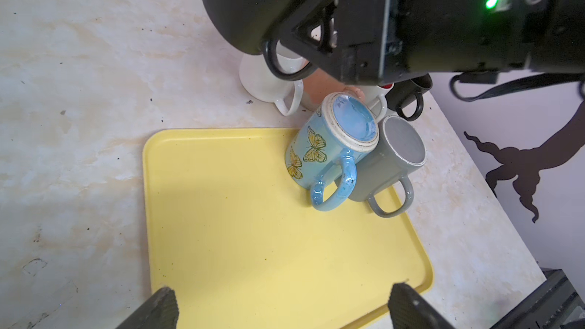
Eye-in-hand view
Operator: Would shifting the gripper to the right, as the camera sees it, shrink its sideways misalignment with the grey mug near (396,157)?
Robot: Yes
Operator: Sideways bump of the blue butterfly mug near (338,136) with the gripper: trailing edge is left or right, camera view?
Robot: Left
